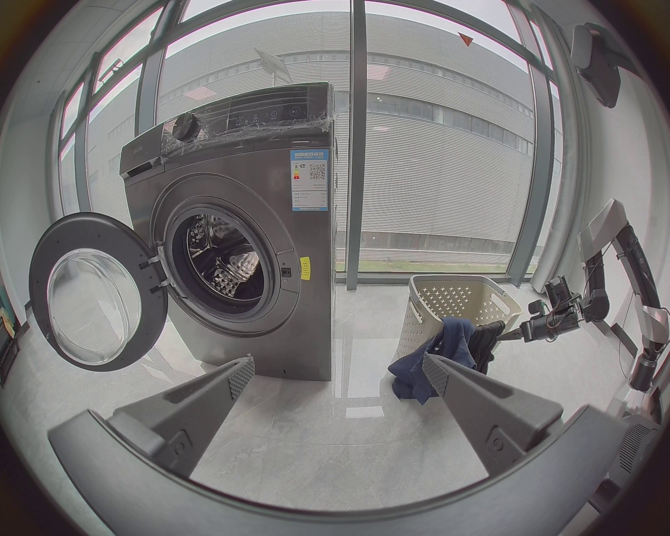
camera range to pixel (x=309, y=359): 533 mm.
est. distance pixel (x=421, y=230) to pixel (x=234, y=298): 1161 mm.
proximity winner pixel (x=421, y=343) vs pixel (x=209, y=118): Pixel (x=209, y=118).
